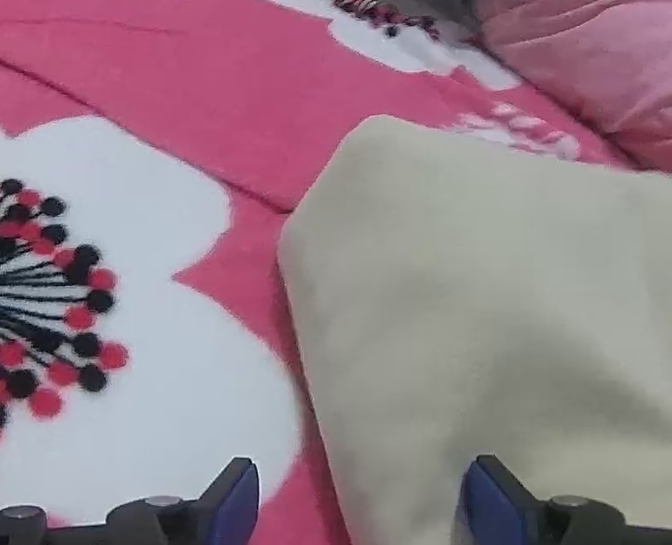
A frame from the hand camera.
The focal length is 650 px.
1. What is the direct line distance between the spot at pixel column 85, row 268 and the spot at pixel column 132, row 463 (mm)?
79 millimetres.
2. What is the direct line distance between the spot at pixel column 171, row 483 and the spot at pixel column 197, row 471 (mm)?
9 millimetres.
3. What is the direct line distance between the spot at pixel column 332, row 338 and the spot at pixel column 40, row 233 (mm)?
124 millimetres.
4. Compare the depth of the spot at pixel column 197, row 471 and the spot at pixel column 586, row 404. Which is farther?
The spot at pixel column 197, row 471.
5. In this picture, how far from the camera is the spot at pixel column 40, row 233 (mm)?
228 millimetres.
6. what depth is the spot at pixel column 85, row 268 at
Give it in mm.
223 millimetres.
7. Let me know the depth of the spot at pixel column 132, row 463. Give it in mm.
178 millimetres.
